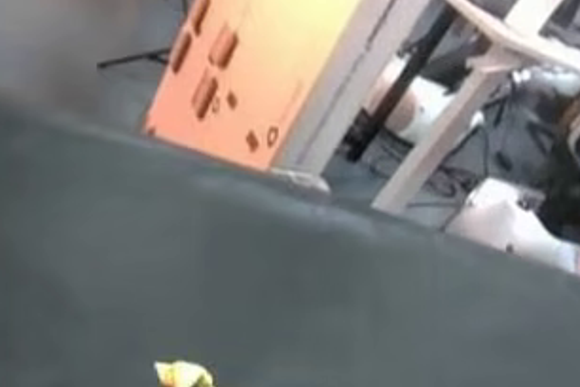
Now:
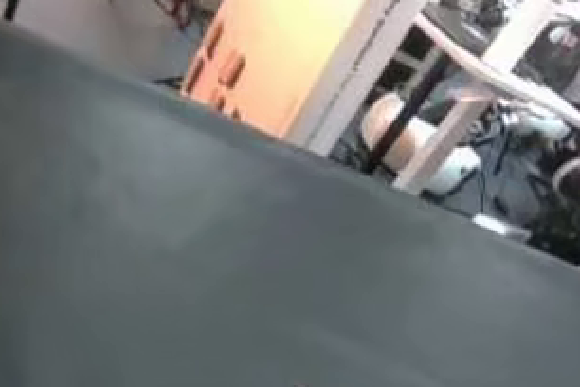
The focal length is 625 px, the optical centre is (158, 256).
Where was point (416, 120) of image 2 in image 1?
[419, 79]
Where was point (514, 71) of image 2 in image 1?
[540, 32]
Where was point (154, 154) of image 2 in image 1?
[162, 264]
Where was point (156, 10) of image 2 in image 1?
out of view
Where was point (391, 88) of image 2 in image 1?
hidden
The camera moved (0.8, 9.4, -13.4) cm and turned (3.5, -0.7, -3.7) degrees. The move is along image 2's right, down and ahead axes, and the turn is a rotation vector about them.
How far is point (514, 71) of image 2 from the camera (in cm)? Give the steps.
In image 1: (540, 32)
Lens distortion: small
Without the rotation = (540, 32) rotated by (-3.5, 0.7, 3.7) degrees = (556, 98)
Parallax in x = 556 − 514 = 42 px
Pixels from centre = 556 − 158 = 398 px
Depth = (focal length × move right − pixels from centre × move ahead) / parallax = (625 × 0.8 − 398 × (-13.4)) / 42 = (500 − (-5333.2)) / 42 = 5833.2 / 42 = 138.9 cm
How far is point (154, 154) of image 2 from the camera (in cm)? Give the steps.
In image 1: (162, 264)
Lens distortion: small
Without the rotation = (162, 264) rotated by (-3.5, 0.7, 3.7) degrees = (168, 303)
Parallax in y = 303 − 154 = 149 px
Pixels from centre = 303 − 256 = 47 px
Depth = (focal length × move down − pixels from centre × move ahead) / parallax = (625 × 9.4 − 47 × (-13.4)) / 149 = (5875 − (-629.8)) / 149 = 6504.8 / 149 = 43.7 cm
